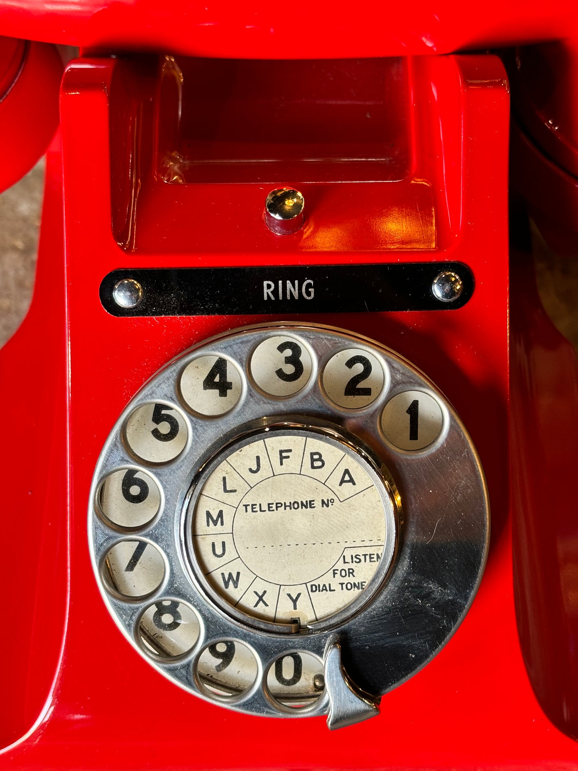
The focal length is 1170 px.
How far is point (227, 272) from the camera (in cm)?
22.8
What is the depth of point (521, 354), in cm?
26.9
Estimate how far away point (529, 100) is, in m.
0.245
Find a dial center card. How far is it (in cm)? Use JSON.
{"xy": [290, 526], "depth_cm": 22.3}
